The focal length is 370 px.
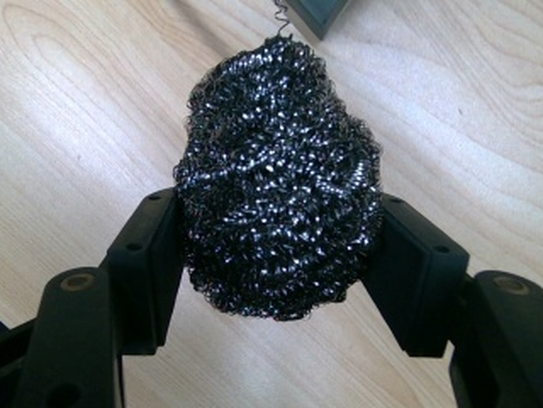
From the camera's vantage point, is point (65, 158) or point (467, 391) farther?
point (65, 158)

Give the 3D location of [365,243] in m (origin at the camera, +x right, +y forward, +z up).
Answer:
(0.021, 0.085, -0.009)

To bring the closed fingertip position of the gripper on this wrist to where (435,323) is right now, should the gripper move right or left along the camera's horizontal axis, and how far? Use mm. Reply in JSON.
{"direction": "right", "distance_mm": 34}

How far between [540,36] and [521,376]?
0.200m

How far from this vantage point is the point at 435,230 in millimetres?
84

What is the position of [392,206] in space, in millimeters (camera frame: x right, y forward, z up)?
(30, 95, -1)

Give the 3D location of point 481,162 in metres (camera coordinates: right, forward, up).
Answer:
(0.108, 0.200, 0.022)

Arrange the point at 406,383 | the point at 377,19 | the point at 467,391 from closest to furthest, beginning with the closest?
the point at 467,391, the point at 377,19, the point at 406,383

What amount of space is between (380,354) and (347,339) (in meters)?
0.021

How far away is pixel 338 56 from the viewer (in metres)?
0.189

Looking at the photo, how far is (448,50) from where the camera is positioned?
19.1cm

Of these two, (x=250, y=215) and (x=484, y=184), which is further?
(x=484, y=184)

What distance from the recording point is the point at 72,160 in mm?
192

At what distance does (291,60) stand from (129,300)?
6.2cm

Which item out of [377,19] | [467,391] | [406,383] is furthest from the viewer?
[406,383]

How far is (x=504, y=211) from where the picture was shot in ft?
0.668

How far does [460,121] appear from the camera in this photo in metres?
0.196

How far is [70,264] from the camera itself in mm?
199

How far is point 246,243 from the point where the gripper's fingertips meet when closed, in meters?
0.033

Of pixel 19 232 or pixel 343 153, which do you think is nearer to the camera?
pixel 343 153

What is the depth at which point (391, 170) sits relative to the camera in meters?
0.199

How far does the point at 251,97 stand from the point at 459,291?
2.32 inches

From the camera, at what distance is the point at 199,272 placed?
3.36 inches

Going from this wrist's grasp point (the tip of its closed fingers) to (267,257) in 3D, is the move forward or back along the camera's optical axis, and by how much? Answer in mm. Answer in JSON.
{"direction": "back", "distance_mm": 32}

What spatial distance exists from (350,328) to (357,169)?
5.93 inches

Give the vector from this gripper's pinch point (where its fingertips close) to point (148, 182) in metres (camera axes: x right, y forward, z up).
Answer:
(-0.066, 0.082, 0.018)

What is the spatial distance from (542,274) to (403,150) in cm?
10.2
